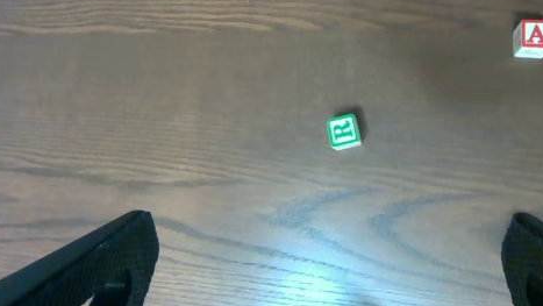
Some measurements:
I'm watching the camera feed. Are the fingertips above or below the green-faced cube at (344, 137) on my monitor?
below

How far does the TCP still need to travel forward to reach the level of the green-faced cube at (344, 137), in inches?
10.2 in

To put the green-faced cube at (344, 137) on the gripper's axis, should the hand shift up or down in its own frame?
down

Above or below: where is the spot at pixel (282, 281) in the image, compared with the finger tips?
below

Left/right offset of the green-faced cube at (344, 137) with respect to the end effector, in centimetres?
right by 1.9 cm

